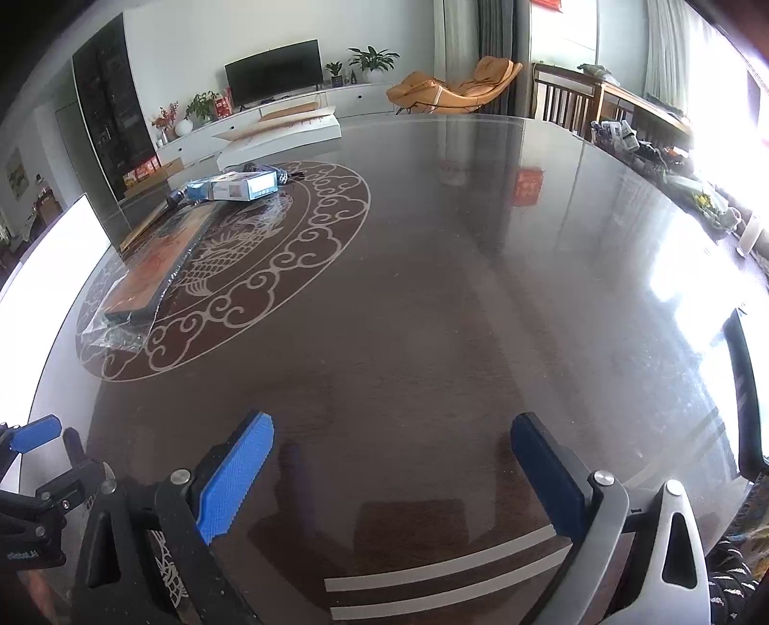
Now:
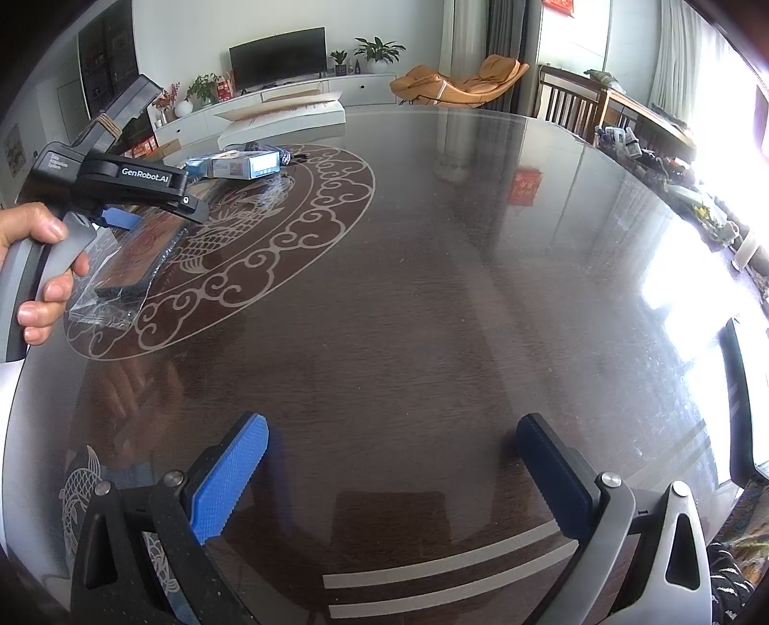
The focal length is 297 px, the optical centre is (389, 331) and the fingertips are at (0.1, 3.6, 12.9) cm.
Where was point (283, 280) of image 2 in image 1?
[283, 299]
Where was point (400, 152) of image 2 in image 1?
[398, 163]
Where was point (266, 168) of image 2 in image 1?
[264, 188]
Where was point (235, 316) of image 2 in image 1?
[240, 336]
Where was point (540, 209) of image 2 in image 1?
[544, 209]
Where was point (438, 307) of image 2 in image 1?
[441, 318]
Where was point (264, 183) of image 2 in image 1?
[263, 203]
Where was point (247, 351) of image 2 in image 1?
[252, 369]
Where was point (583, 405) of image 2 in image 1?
[590, 403]
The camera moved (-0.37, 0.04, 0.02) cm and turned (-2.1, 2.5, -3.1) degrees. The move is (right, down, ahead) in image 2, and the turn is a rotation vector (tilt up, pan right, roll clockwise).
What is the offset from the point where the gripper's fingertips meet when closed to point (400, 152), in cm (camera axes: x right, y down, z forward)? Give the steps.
Same point in image 1: (398, 163)
Lens distortion: too large to triangulate
Depth ≈ 27.5 cm
Right of the camera ≈ 1.2 cm
Down from the camera ≈ -19.0 cm
Offset = (right, down, depth) - fingertips = (1.2, -19.0, 27.5) - (0.1, 3.6, 12.9) = (1.1, -22.6, 14.6) cm
Between the fingers? no
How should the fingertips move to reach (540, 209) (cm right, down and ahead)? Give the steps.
Same point in image 1: (544, 209)
Lens distortion: too large to triangulate
Depth ≈ 21.3 cm
Right of the camera ≈ 12.8 cm
Down from the camera ≈ -10.3 cm
Offset = (right, down, depth) - fingertips = (12.8, -10.3, 21.3) - (0.1, 3.6, 12.9) = (12.7, -13.9, 8.4) cm
Between the fingers? no
